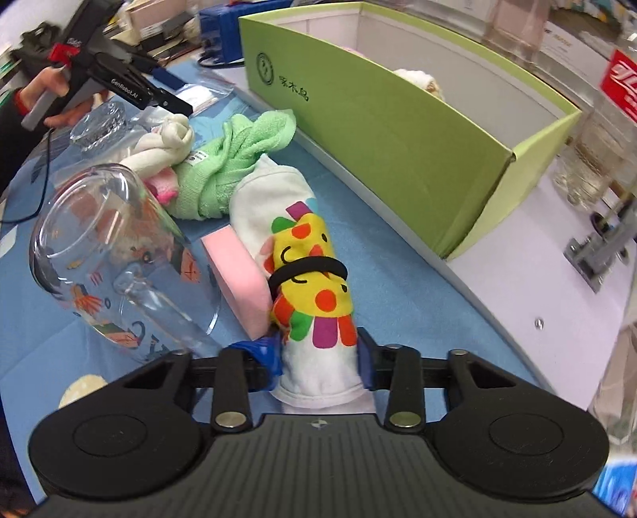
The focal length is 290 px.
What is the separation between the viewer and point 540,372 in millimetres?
137

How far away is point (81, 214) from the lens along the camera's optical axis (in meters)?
0.091

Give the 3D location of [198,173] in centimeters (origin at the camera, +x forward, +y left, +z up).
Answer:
(17.2, 7.6, 5.5)

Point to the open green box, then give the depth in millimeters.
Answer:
(378, 131), 157 millimeters

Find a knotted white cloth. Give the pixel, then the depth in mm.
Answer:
(167,140), 152 mm

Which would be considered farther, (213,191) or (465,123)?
(213,191)

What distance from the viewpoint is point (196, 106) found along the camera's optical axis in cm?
29.2

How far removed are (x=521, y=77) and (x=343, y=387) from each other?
26.5 cm

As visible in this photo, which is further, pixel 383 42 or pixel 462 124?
pixel 383 42

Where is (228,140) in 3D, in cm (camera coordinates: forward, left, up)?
(18.0, 6.1, 8.0)

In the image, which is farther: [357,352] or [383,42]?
[383,42]

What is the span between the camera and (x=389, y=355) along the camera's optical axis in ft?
0.304

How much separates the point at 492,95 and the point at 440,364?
248 mm

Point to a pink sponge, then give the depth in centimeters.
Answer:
(239,275), 13.5 centimeters

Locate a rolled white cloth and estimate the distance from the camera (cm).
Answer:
(301, 255), 14.5 cm

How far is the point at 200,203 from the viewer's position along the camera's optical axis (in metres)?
0.182

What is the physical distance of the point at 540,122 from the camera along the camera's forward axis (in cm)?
17.8

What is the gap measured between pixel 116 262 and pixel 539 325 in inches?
9.00

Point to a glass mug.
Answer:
[107,255]

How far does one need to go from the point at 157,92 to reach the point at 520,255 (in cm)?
34.9

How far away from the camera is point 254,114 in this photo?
0.277 metres

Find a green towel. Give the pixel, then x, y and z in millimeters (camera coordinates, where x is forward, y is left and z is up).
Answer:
[222, 159], at (175, 62, 64)

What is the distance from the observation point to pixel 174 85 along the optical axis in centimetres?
30.9
